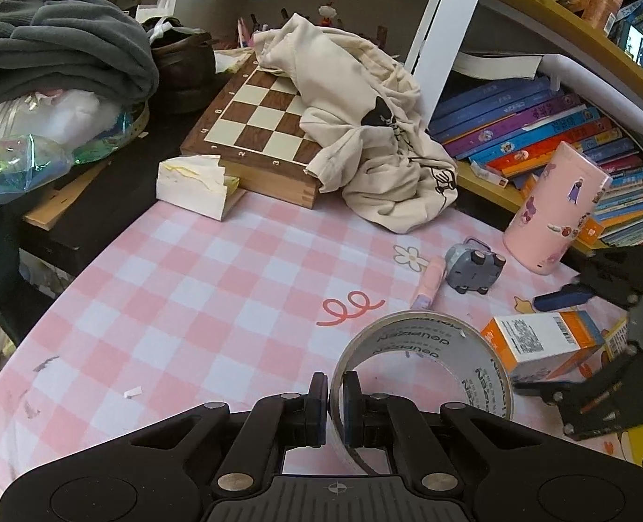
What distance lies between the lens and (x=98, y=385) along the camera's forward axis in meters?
0.170

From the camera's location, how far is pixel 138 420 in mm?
163

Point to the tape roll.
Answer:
[425,356]

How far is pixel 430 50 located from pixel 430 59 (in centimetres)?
1.3

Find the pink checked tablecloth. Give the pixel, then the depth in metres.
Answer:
(198, 310), 0.232 metres

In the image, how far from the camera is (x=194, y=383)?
0.191m

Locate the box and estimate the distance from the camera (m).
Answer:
(541, 342), 0.214 m

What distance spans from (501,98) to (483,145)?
0.267 ft

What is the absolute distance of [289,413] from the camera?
0.315 ft

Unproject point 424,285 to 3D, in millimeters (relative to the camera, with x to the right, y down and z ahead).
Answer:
(83, 19, 274)

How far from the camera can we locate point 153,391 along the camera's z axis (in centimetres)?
18.0

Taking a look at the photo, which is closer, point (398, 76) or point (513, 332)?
point (513, 332)

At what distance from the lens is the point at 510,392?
13.0 centimetres

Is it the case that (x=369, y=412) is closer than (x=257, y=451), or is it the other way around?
(x=257, y=451)

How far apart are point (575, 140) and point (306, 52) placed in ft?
1.395

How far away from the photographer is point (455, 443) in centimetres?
7.4

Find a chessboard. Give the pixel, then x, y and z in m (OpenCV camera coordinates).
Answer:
(254, 118), at (-0.070, -0.149, 0.340)

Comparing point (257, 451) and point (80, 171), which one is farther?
point (80, 171)

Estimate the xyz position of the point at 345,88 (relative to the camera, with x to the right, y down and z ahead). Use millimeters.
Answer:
(21, -166, 305)

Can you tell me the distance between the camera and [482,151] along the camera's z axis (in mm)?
476

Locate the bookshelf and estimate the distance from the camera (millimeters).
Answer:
[525,128], 432 millimeters

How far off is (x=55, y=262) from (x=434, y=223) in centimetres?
40.9

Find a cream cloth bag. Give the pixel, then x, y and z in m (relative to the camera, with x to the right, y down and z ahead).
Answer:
(366,137), at (0.042, -0.118, 0.315)
